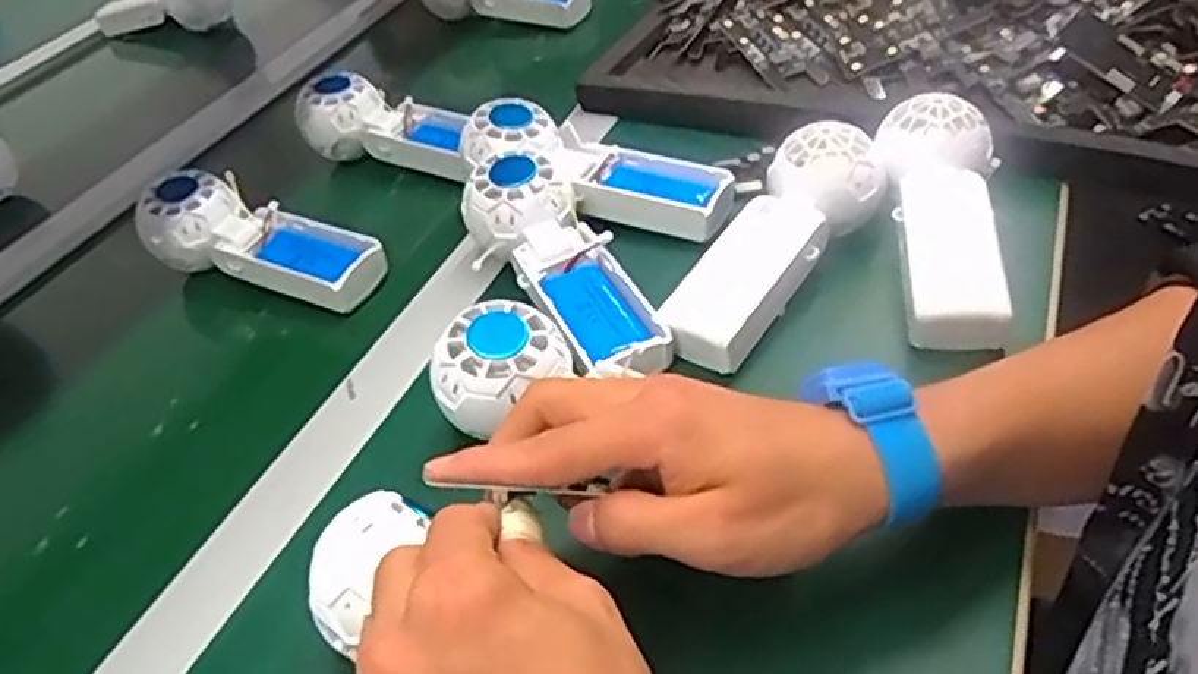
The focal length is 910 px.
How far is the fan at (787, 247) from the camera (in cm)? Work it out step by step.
Edges: (868, 136), (676, 353)
Physical size: about 15.6 cm
Apparent size = sqrt((868 - 676)^2 + (353 - 136)^2) = 290 px
Depth = focal length * physical size / apparent size = 910 * 15.6 / 290 = 49.0 cm
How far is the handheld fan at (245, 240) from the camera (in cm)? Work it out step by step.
Edges: (137, 202), (387, 268)
Physical size: about 16.2 cm
Apparent size = sqrt((387 - 137)^2 + (268 - 202)^2) = 259 px
Depth = focal length * physical size / apparent size = 910 * 16.2 / 259 = 56.9 cm
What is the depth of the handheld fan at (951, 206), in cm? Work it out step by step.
Edges: (928, 92), (956, 352)
Physical size: about 13.8 cm
Apparent size = sqrt((956 - 928)^2 + (352 - 92)^2) = 262 px
Depth = focal length * physical size / apparent size = 910 * 13.8 / 262 = 47.9 cm
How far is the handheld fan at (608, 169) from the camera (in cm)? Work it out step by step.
Edges: (465, 123), (728, 217)
Physical size: about 17.1 cm
Apparent size = sqrt((728 - 465)^2 + (217 - 123)^2) = 279 px
Depth = focal length * physical size / apparent size = 910 * 17.1 / 279 = 55.8 cm
